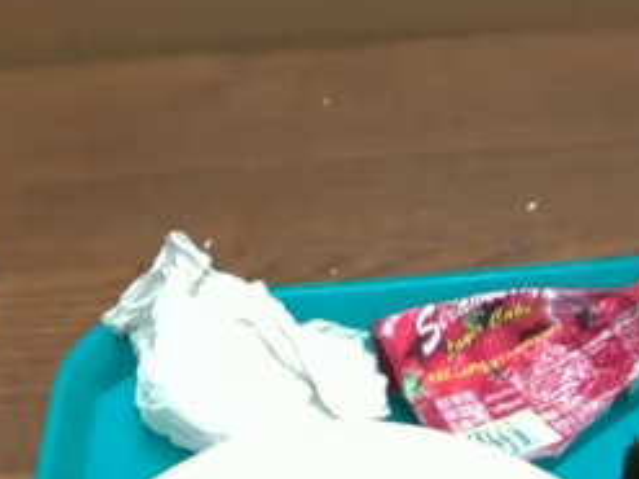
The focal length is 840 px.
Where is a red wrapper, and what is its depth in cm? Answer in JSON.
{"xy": [510, 361], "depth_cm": 30.3}
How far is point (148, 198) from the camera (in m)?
0.460
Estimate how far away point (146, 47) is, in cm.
62.9
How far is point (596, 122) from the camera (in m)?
0.479
